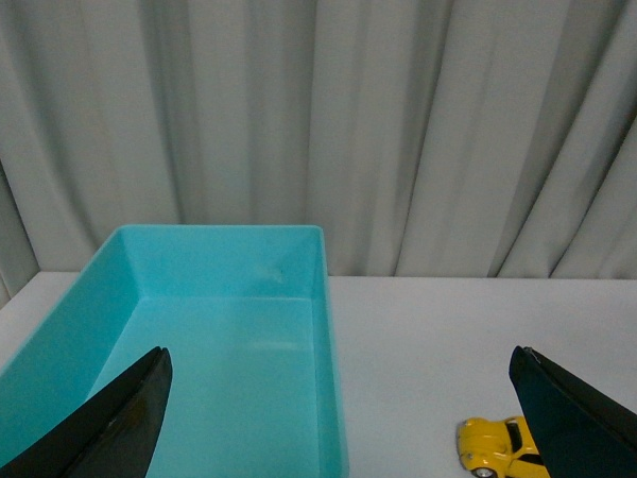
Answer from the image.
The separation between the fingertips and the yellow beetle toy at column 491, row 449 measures thirty centimetres.
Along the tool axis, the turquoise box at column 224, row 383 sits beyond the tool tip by twenty-three centimetres.
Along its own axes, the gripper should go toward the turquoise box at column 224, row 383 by eight centimetres left and twenty-five centimetres down.
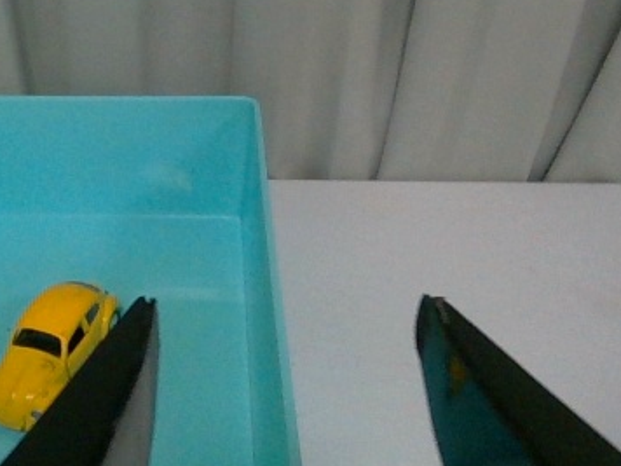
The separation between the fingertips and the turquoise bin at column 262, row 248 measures twenty-eight centimetres.
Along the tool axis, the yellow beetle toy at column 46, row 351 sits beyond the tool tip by twenty centimetres.
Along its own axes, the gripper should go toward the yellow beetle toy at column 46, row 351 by ten centimetres left and twenty-two centimetres down.
